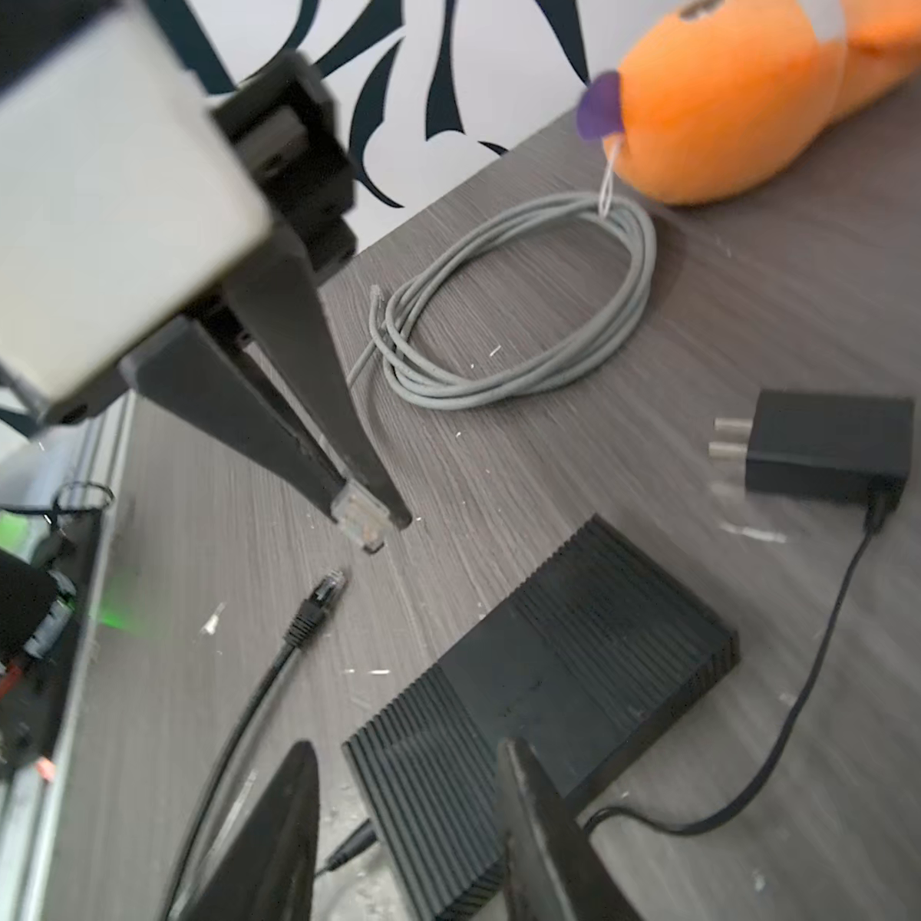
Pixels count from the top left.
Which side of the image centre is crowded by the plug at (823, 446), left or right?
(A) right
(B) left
A
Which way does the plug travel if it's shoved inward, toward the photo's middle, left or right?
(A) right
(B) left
B
